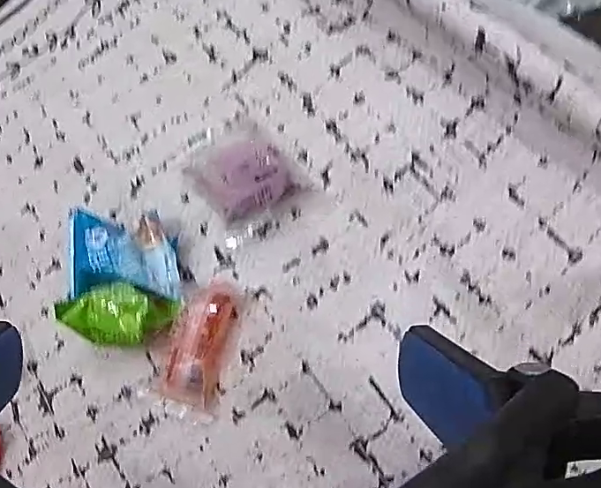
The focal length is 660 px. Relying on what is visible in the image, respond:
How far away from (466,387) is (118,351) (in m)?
0.238

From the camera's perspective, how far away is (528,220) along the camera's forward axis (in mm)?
272

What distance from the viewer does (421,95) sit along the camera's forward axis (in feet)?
1.015

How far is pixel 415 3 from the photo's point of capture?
28.1 centimetres

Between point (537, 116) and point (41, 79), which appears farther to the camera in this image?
point (41, 79)

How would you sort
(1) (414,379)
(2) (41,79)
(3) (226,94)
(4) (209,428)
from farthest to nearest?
(2) (41,79)
(3) (226,94)
(4) (209,428)
(1) (414,379)

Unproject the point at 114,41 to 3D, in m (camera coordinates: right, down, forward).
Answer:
(-0.115, -0.126, 0.387)

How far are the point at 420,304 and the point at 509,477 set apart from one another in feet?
0.676

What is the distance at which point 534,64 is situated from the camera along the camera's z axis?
0.805 ft

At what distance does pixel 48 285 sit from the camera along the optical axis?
13.29 inches

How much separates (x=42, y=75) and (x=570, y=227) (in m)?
0.326

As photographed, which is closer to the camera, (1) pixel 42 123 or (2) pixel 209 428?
(2) pixel 209 428

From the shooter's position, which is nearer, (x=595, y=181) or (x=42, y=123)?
(x=595, y=181)

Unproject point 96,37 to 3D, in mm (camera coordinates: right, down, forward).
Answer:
(-129, -131, 391)

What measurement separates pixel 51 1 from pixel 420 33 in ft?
0.875

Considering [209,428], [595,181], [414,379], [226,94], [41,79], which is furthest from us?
[41,79]

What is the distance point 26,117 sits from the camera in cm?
38.2

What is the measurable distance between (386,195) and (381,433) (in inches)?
4.24

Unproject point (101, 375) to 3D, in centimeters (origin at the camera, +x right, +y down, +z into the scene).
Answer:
(-9.6, 6.6, 31.2)

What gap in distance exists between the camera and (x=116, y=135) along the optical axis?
353 millimetres

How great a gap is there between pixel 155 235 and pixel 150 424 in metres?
0.091

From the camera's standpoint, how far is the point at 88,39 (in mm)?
393

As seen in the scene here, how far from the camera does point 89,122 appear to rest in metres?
0.362
